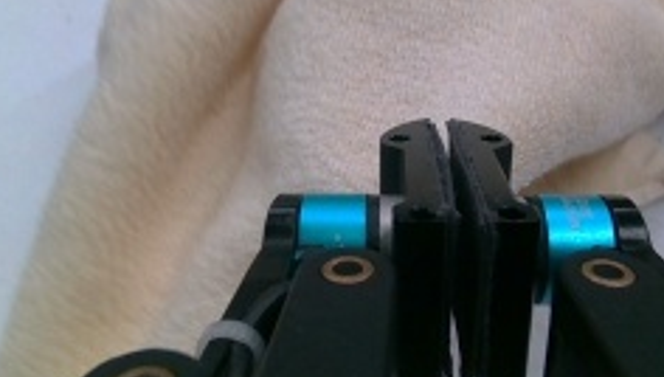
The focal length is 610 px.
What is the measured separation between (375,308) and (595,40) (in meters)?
0.145

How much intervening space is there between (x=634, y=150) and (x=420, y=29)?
110mm

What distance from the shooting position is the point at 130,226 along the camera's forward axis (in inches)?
6.96

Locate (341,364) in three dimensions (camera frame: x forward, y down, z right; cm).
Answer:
(5.8, 1.6, 0.1)

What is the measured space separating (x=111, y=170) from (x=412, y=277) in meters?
0.120

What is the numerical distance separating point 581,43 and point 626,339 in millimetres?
136

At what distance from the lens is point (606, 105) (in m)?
0.179

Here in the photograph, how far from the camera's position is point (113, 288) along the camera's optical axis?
6.92 inches

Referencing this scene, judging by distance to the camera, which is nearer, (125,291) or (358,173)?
(358,173)

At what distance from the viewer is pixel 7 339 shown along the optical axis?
0.182 meters

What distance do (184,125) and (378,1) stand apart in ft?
0.217

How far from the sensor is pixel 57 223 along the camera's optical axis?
176 mm

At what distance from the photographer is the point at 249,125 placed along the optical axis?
0.590 ft

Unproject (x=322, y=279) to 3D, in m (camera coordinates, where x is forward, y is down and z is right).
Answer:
(0.071, 0.010, -0.001)

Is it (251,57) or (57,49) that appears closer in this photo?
(251,57)

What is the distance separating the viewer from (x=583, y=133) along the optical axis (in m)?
0.177

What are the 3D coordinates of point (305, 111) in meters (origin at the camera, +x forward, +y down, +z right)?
(0.163, -0.021, -0.007)

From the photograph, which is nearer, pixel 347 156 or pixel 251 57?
pixel 347 156

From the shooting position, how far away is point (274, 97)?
0.551ft

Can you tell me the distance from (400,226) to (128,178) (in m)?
0.117

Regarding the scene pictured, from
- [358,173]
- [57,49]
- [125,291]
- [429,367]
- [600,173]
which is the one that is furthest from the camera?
[57,49]

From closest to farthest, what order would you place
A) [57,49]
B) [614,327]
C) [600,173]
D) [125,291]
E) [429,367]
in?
[614,327] → [429,367] → [125,291] → [600,173] → [57,49]

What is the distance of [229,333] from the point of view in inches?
2.72
